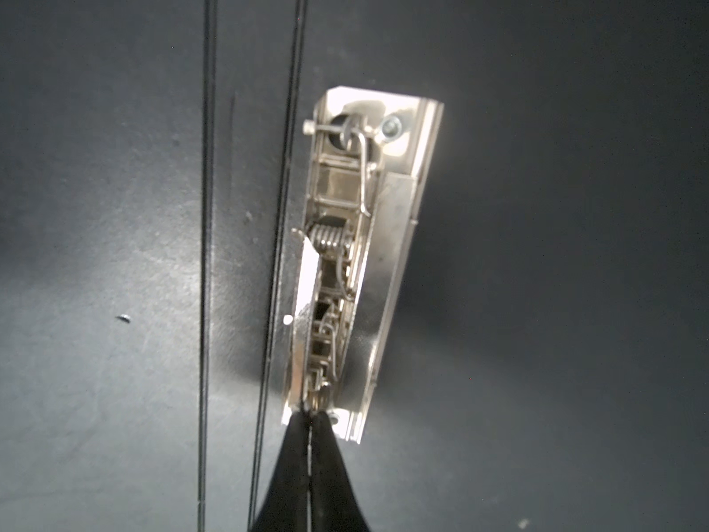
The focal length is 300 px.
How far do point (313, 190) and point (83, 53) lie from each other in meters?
0.062

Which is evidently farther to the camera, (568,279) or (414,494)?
(414,494)

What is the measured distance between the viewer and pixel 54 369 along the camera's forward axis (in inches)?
3.40

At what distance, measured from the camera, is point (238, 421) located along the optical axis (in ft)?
0.329

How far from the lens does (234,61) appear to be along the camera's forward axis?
6.6 cm

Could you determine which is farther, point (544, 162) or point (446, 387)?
point (446, 387)

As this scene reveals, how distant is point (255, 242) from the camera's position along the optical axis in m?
0.081

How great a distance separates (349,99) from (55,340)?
0.112m

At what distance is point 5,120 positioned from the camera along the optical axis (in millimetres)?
63

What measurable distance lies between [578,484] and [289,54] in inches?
6.50

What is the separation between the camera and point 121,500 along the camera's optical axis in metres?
0.108

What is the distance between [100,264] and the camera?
7.7 cm

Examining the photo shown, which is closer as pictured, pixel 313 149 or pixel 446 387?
pixel 313 149

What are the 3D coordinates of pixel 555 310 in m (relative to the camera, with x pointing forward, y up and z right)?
(0.098, -0.012, 0.058)

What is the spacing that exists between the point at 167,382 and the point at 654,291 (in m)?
0.150

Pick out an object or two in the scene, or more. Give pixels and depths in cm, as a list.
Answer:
- metal clip [354,257]: 8.6 cm

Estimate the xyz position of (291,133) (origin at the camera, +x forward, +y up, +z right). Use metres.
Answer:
(0.073, 0.031, -0.016)

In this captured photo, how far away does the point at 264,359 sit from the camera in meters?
0.093
